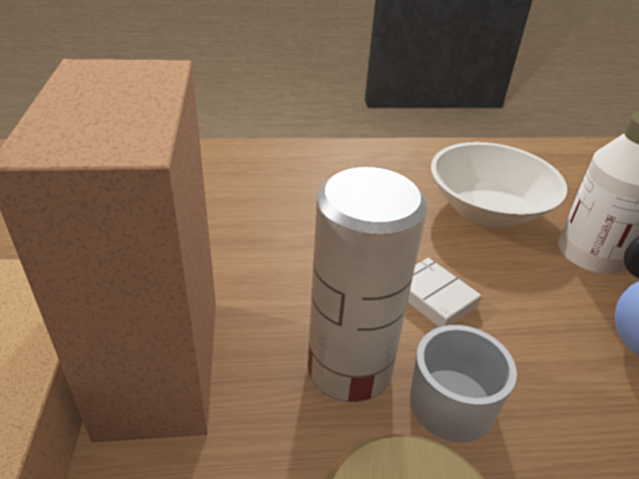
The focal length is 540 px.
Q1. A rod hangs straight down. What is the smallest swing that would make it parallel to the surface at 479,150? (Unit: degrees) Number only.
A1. 28

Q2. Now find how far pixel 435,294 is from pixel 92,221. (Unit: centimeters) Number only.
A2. 24.7

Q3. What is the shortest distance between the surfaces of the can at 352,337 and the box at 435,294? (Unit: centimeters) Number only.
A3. 4.7

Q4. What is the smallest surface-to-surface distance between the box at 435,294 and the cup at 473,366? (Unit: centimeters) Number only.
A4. 3.2

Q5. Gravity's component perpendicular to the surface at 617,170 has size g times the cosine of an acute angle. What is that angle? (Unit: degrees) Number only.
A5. 58

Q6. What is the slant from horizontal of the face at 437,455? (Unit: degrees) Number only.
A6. 0

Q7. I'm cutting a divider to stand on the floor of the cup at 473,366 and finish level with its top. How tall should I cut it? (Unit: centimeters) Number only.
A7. 3.6

